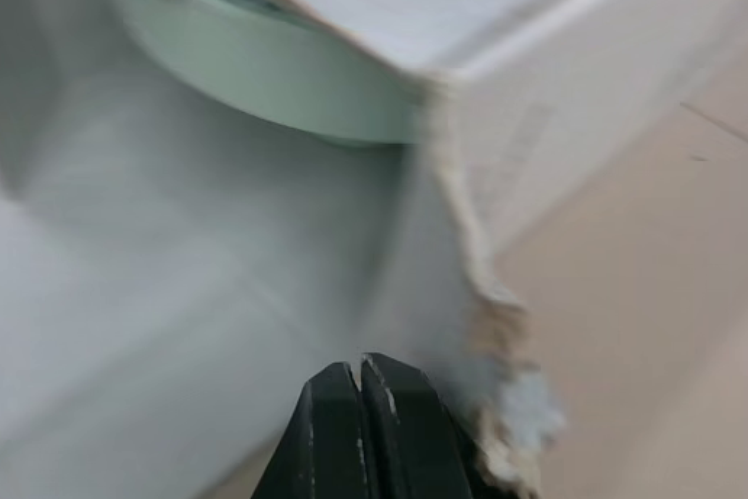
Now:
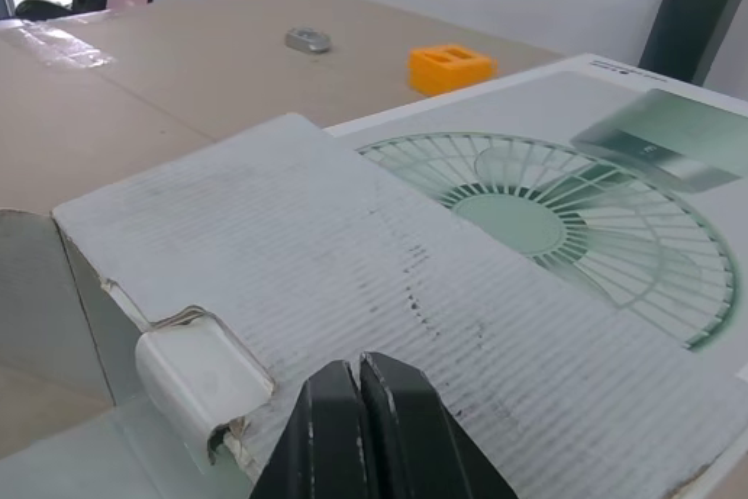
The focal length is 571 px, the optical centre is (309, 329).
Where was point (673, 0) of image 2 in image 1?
out of view
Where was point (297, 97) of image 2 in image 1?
out of view
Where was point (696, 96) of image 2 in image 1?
out of view
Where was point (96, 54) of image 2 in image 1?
out of view
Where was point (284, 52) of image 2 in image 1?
out of view
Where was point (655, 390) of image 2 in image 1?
out of view
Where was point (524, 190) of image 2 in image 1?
out of view
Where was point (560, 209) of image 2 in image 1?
out of view
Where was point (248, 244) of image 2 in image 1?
out of view
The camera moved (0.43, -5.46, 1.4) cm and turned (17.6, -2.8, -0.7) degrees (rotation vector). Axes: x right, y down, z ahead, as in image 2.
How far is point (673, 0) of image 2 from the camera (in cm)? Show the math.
Same point in image 1: out of view, so can't triangulate
Depth ≈ 55.2 cm
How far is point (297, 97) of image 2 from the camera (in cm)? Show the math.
Same point in image 1: out of view, so can't triangulate
Depth ≈ 42.5 cm
